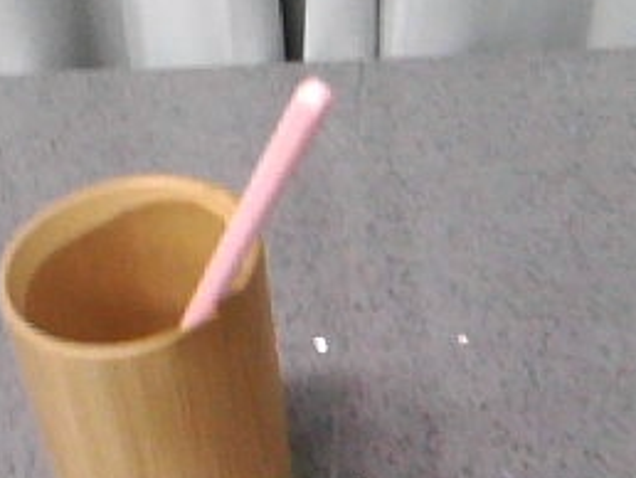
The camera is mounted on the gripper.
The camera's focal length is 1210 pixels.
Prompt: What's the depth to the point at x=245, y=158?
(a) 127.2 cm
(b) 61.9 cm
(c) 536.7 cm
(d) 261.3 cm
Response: (b)

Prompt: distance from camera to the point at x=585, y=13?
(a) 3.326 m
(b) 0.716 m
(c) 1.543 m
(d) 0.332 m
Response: (b)

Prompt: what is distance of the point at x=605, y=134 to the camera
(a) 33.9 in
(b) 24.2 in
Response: (b)

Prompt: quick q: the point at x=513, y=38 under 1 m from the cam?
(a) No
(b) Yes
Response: (b)

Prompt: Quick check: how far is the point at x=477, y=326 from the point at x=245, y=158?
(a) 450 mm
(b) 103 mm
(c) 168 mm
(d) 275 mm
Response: (c)

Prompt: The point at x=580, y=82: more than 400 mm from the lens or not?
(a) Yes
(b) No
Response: (a)

